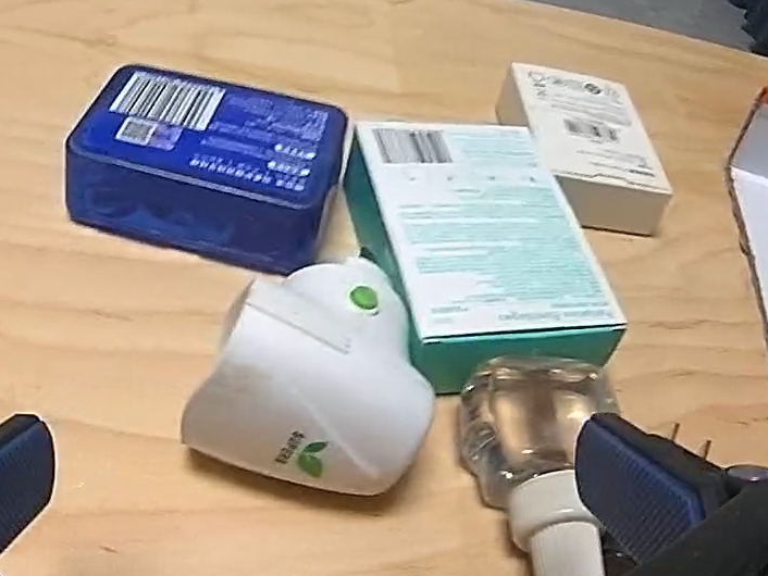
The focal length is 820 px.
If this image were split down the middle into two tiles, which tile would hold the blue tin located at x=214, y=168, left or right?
left

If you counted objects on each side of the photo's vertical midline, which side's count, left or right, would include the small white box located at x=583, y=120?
right

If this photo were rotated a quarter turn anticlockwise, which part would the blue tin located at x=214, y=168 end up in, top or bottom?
bottom

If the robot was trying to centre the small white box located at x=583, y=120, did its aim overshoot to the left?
yes

